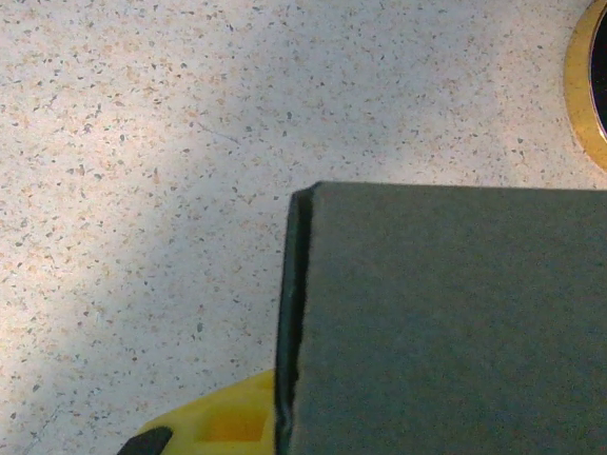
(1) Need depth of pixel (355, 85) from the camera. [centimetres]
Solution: about 26.6 cm
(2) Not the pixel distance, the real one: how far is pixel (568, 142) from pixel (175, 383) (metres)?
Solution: about 0.324 m
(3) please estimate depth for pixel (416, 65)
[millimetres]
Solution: about 275 mm
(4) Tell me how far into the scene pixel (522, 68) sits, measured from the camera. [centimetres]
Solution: about 29.4 cm
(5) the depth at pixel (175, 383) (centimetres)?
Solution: about 24.6 cm
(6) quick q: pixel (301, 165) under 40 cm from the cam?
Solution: yes
